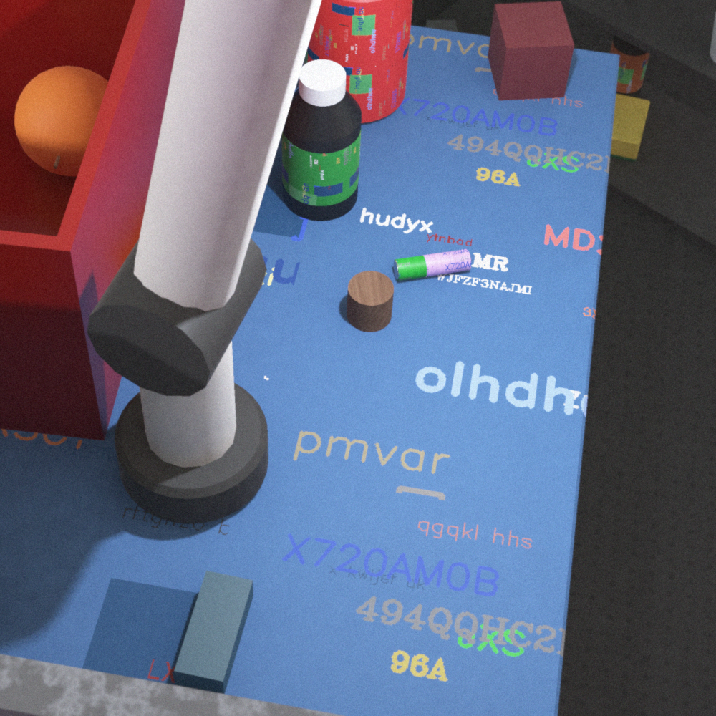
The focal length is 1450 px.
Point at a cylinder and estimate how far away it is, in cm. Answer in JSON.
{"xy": [369, 301], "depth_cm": 91.5}
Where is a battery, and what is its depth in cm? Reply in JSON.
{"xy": [432, 264], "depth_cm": 95.5}
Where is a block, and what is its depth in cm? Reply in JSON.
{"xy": [214, 632], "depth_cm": 78.0}
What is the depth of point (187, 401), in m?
0.77
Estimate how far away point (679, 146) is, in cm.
227.1
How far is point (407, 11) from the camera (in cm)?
99.3
